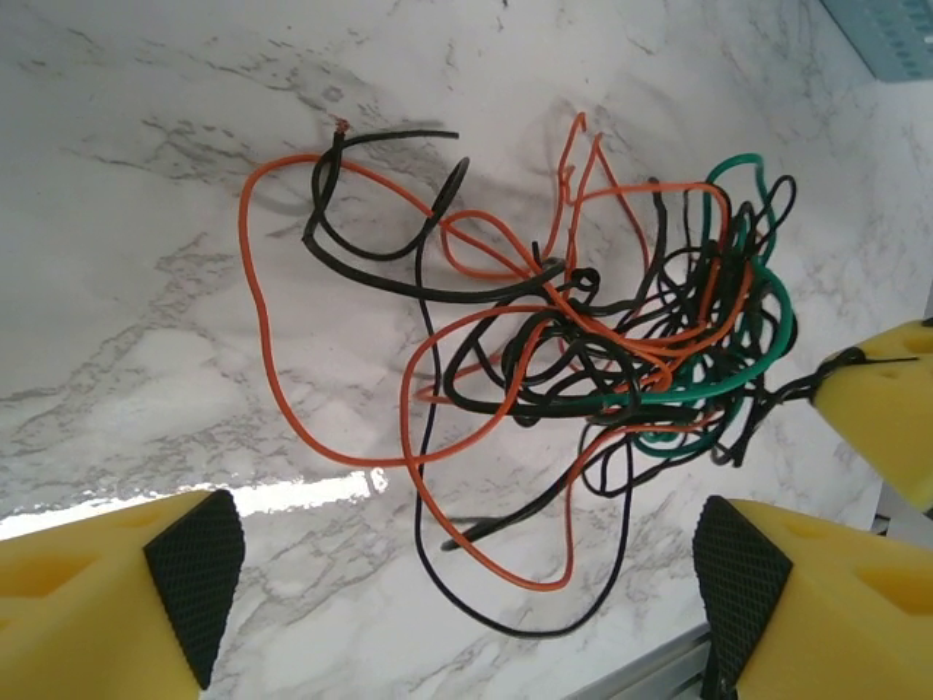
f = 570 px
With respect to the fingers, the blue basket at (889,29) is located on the right.
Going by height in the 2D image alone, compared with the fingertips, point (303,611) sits lower.
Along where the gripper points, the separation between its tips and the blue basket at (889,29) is 11.8 in.
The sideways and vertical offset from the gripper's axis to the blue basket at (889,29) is 9.2 in to the right and 2.9 in up.
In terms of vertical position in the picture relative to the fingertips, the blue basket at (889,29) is further up.
